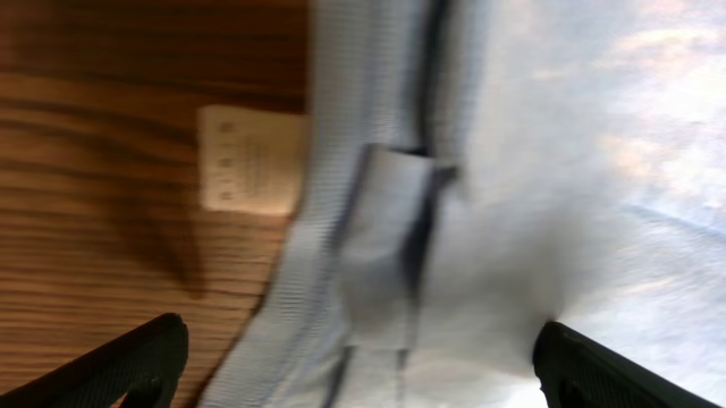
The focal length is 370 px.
distance from camera to the surface at (377, 57)? Answer: The surface at (377, 57) sits about 8.2cm away.
Let me know the depth of the surface at (163, 263). Answer: It's about 10.0cm away.
How much distance separates the camera from the surface at (38, 297)? Answer: 10.2cm or so.
Report the depth value at the surface at (307, 300). Answer: The surface at (307, 300) sits about 10.8cm away.
What distance separates the surface at (699, 168) from the surface at (329, 288)? Answer: 10.6cm or so.
Next, the distance between the surface at (283, 263) and the surface at (38, 297). Answer: Estimated: 6.9cm.
What's the range from the camera to the surface at (283, 263)? Answer: 10.3cm or so.
